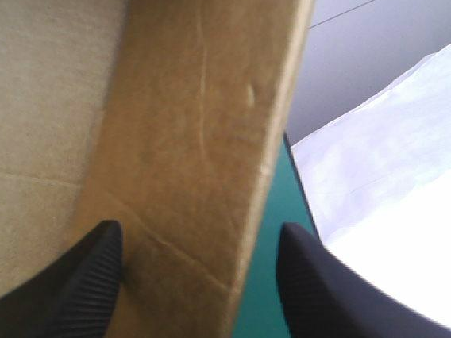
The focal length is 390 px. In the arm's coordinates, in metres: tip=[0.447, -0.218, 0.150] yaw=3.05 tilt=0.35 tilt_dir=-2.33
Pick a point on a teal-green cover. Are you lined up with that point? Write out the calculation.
Teal-green cover: pixel (260, 309)
Going straight down, the gripper lands at: (200, 249)
Error right in the image ≈ 0.054 m
Error up in the image ≈ -0.064 m
Image right, in the arm's axes = (cos(yaw), sin(yaw)) = (cos(3.05), sin(3.05)) = (-0.996, 0.091)
Image up, in the arm's axes = (-sin(yaw), cos(yaw)) = (-0.091, -0.996)
Move = error right * image right + error up * image up = 0.054 * (-0.996, 0.091) + (-0.064) * (-0.091, -0.996) = (-0.048, 0.069) m
Goal = tip + move = (0.447, -0.218) + (-0.048, 0.069) = (0.399, -0.149) m
Length of the move = sqrt((-0.048)^2 + 0.069^2) = 0.084 m
Lined up (within 0.02 m)? 0.084 >= 0.02, so no
